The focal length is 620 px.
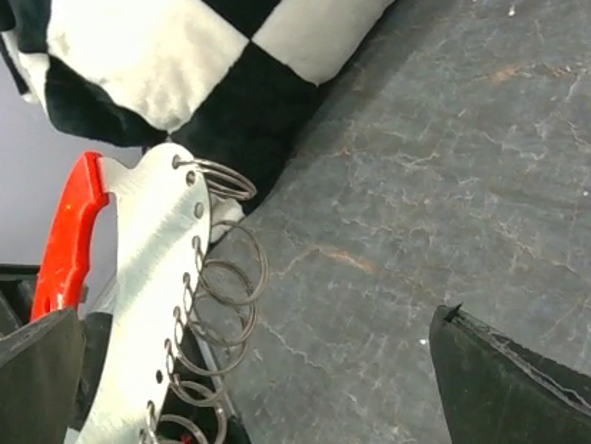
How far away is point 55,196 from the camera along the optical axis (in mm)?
743

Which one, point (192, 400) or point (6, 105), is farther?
point (6, 105)

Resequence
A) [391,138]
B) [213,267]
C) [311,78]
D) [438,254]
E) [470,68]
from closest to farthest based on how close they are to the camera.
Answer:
[438,254]
[470,68]
[391,138]
[311,78]
[213,267]

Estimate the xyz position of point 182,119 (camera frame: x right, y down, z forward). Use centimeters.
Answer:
(-10.1, -9.1, 55.1)

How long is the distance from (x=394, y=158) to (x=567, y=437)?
426 millimetres

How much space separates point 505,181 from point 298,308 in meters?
0.192

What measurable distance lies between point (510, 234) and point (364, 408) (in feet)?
0.486

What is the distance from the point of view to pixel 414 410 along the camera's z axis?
38.5 centimetres

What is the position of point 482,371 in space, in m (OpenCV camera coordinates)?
(0.035, 0.028, 0.116)

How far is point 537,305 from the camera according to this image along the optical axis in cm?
35.6

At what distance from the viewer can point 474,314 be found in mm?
383

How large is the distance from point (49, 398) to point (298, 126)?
501 millimetres

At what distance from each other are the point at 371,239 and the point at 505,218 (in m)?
0.112

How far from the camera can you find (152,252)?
0.173 metres

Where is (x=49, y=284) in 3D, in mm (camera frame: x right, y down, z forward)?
(-87, 22, 214)

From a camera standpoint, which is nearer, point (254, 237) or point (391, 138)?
point (391, 138)

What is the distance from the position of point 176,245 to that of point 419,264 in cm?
29.5

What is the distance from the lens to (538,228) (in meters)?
0.378

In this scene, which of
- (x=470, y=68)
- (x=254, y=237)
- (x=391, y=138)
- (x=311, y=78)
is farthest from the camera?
(x=254, y=237)

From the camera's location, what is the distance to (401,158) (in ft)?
1.626

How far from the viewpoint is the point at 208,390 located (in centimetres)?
53.4

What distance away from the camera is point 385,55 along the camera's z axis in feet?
1.872

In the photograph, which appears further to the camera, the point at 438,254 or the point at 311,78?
the point at 311,78
